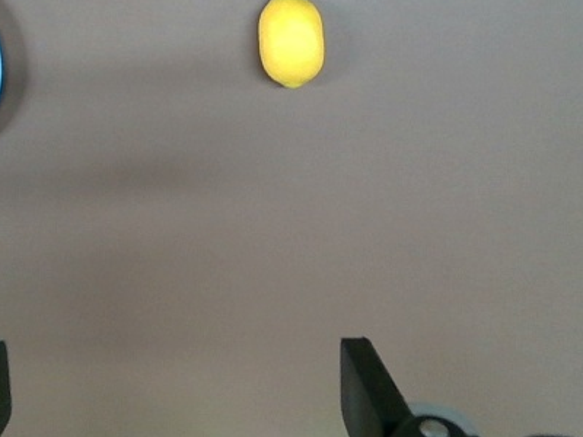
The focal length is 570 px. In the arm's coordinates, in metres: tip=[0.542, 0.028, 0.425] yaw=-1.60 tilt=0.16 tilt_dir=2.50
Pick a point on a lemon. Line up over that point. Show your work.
Lemon: at (289, 22)
Spot straight below the gripper: (236, 99)
Offset right in the picture: about 0.048 m
Offset up in the picture: about 0.078 m
Picture right, in the arm's axes = (cos(yaw), sin(yaw)) = (cos(-1.60), sin(-1.60)) = (-0.029, -1.000)
Picture up, in the arm's axes = (-sin(yaw), cos(yaw)) = (1.000, -0.029)
Move = offset right * picture right + offset up * picture up = 0.048 * (-0.029, -1.000) + 0.078 * (1.000, -0.029) = (0.077, -0.050) m
New position = tip + move = (0.542, 0.028) + (0.077, -0.050) = (0.619, -0.022) m
Distance to move = sqrt(0.077^2 + (-0.050)^2) = 0.092 m
Already lined up (within 0.02 m)? 0.092 >= 0.02, so no
